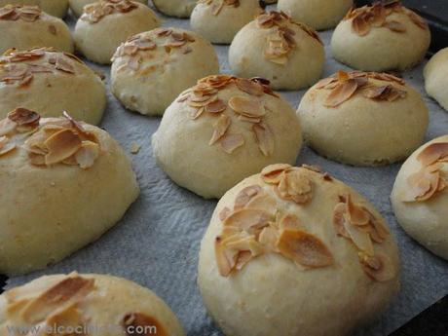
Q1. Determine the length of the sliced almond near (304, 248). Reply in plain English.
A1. Looks like 0.7in.

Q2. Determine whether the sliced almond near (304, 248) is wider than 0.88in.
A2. No

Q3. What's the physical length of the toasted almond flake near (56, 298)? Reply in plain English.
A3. Looks like 0.9in.

